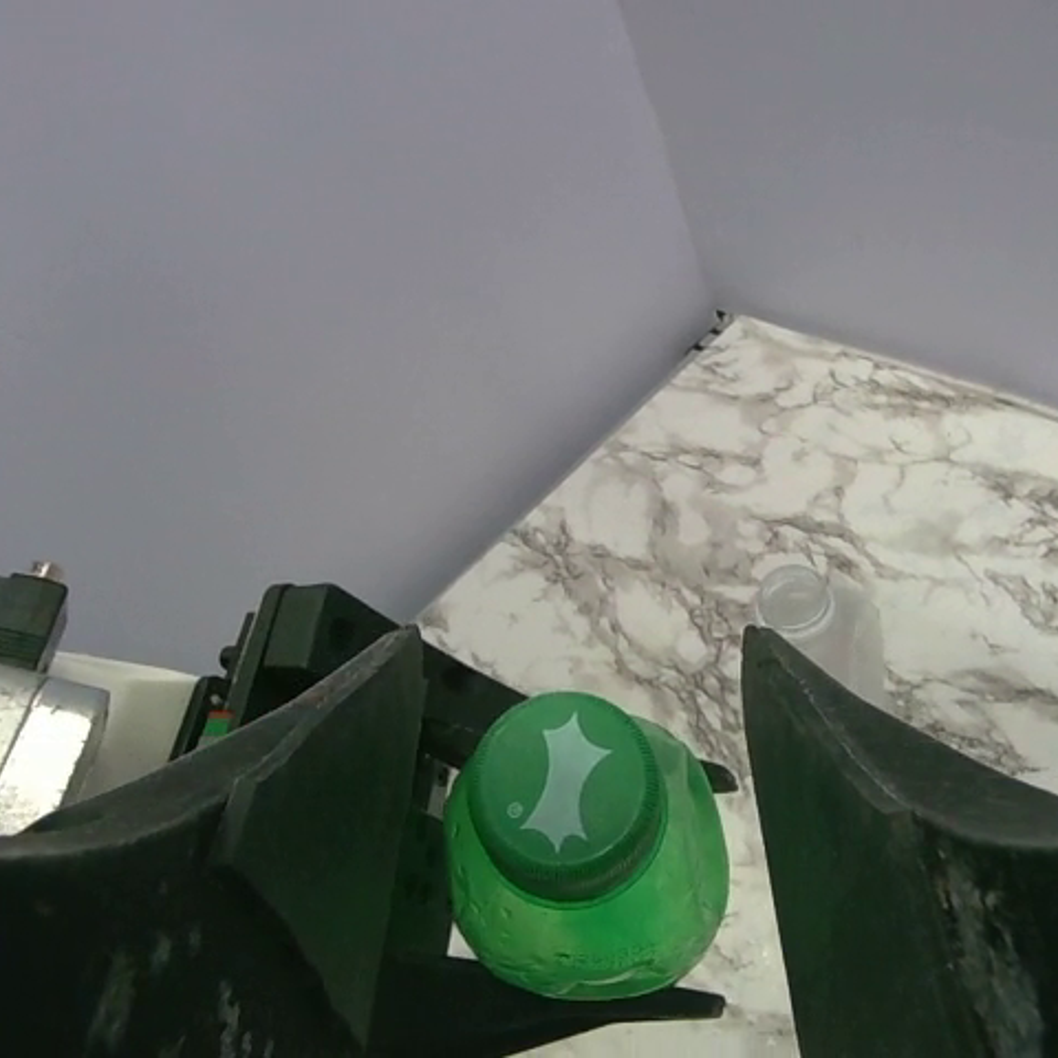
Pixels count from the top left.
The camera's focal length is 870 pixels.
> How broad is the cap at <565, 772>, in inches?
1.3 inches
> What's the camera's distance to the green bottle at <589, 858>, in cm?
13.7 centimetres
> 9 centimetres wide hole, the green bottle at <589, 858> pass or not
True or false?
true
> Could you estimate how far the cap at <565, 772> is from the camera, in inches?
5.5 inches
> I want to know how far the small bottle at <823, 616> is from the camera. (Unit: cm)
44.3 centimetres
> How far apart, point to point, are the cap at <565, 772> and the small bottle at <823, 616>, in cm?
32.5 centimetres
